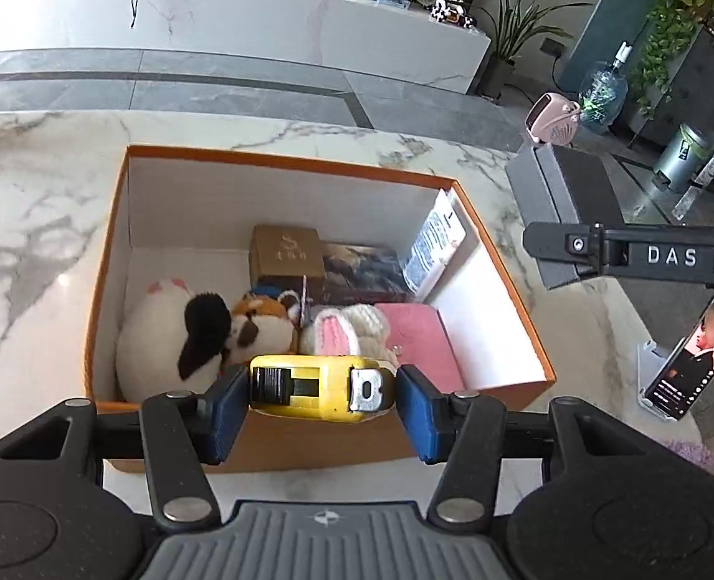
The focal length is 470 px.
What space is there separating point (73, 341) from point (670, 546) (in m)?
0.34

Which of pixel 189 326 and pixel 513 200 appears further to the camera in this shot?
pixel 513 200

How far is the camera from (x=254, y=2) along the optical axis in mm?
1288

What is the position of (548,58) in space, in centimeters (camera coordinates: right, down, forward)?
(97.9, -113.5, 197.5)

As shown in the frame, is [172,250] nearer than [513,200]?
Yes

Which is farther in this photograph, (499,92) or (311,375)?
(499,92)

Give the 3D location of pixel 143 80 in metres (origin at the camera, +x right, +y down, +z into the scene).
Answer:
(-0.637, -0.628, 1.189)

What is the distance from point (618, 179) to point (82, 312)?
2.16m

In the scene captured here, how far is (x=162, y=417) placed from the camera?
0.09 m

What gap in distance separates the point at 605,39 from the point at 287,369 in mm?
2525

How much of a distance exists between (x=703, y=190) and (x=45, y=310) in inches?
132.68

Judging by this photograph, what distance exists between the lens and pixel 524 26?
1644 millimetres

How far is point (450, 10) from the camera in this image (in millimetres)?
1556

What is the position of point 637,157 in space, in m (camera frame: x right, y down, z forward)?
(1.588, -0.713, 2.193)

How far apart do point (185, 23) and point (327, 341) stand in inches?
56.79

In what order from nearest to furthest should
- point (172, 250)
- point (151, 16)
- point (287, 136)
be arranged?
point (172, 250) → point (287, 136) → point (151, 16)

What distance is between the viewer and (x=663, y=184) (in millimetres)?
2090

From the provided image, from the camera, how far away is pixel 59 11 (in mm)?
1075

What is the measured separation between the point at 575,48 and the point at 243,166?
2272 millimetres

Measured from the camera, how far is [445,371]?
1.197 ft

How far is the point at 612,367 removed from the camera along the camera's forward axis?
46.9cm

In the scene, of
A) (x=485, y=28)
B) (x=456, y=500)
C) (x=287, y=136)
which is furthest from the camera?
(x=485, y=28)

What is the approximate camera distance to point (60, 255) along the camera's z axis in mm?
319
